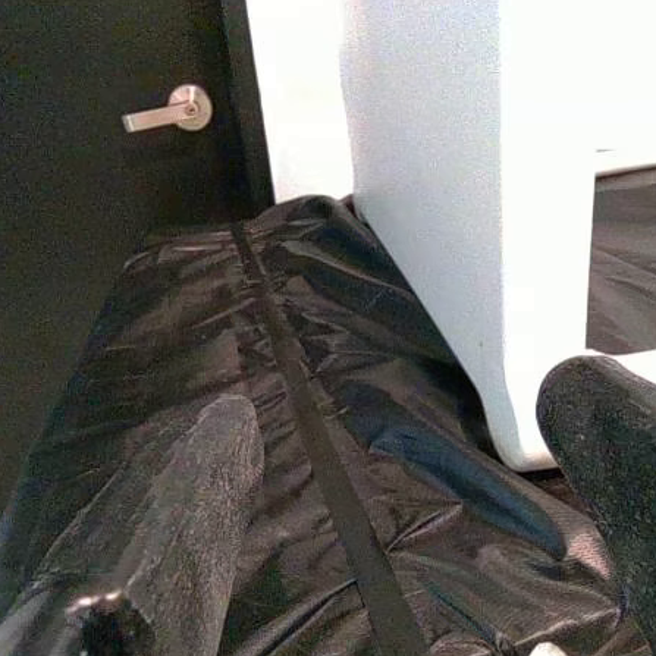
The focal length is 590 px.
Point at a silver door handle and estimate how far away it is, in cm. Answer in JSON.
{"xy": [188, 110], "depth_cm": 85.3}
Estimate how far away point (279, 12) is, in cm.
80.9
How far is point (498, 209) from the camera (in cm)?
26.7
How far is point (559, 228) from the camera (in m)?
0.260
